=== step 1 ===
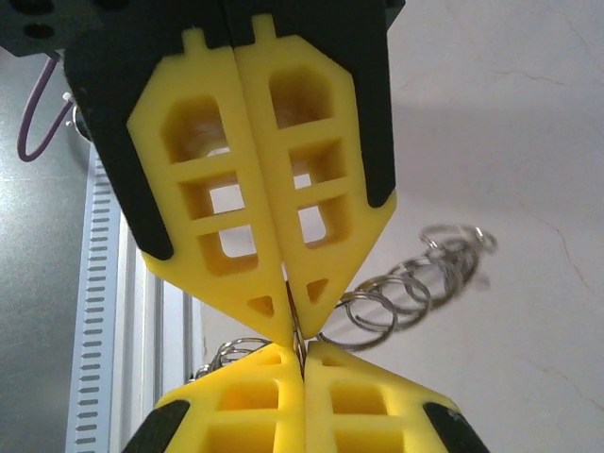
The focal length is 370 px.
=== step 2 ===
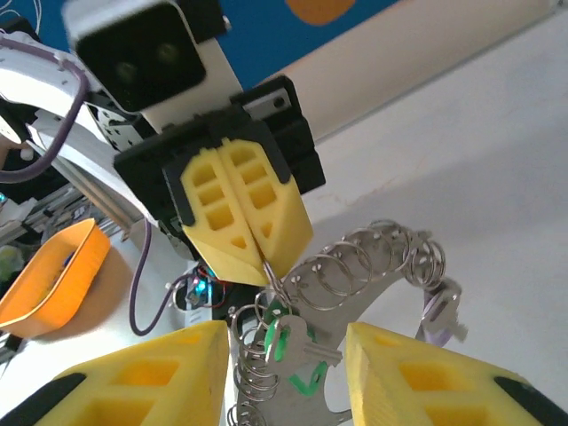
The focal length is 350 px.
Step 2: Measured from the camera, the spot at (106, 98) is 29.0 centimetres away.
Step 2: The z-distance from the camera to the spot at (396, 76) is 72.9 centimetres.
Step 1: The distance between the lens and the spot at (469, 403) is 36.7 centimetres.
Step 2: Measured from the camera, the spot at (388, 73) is 72.2 centimetres away.
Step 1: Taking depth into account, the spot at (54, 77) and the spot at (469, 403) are 60.6 centimetres apart.
